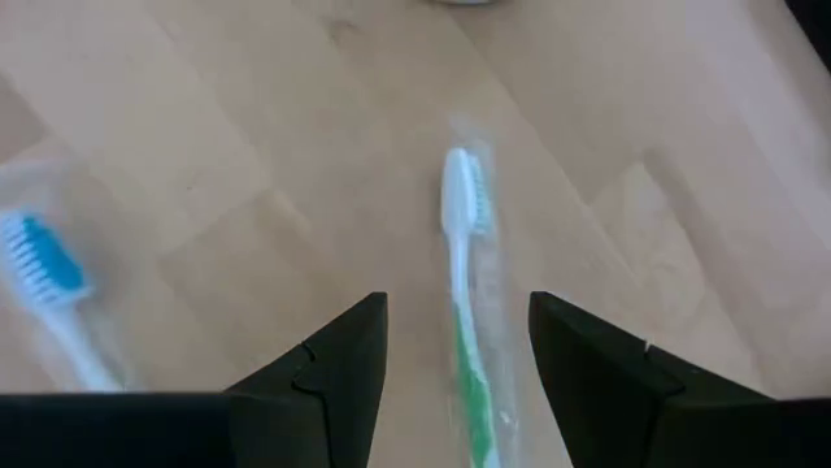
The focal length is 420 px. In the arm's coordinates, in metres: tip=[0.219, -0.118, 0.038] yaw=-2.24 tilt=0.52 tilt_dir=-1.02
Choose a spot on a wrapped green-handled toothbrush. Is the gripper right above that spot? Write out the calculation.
Wrapped green-handled toothbrush: pixel (464, 281)
Spot straight below the gripper: (422, 301)
Error right in the image ≈ 0.017 m
Error up in the image ≈ 0.008 m
Image right, in the arm's axes = (cos(yaw), sin(yaw)) = (cos(-2.24), sin(-2.24)) = (-0.620, -0.784)
Image up, in the arm's axes = (-sin(yaw), cos(yaw)) = (0.784, -0.620)
Move = error right × image right + error up × image up = 0.017 × (-0.620, -0.784) + 0.008 × (0.784, -0.620) = (-0.004, -0.018) m
New position = tip + move = (0.219, -0.118) + (-0.004, -0.018) = (0.215, -0.136) m
Distance to move = √((-0.004)² + (-0.018)²) = 0.018 m
Lined up (within 0.02 m)? 0.018 < 0.02, so yes
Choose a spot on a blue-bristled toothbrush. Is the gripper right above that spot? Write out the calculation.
Blue-bristled toothbrush: pixel (47, 281)
Spot straight below the gripper: (422, 301)
Error right in the image ≈ -0.115 m
Error up in the image ≈ 0.006 m
Image right, in the arm's axes = (cos(yaw), sin(yaw)) = (cos(-2.24), sin(-2.24)) = (-0.620, -0.784)
Image up, in the arm's axes = (-sin(yaw), cos(yaw)) = (0.784, -0.620)
Move = error right × image right + error up × image up = -0.115 × (-0.620, -0.784) + 0.006 × (0.784, -0.620) = (0.076, 0.086) m
New position = tip + move = (0.219, -0.118) + (0.076, 0.086) = (0.295, -0.032) m
Distance to move = √(0.076² + 0.086²) = 0.115 m
Lined up (within 0.02 m)? 0.115 ≥ 0.02, so no
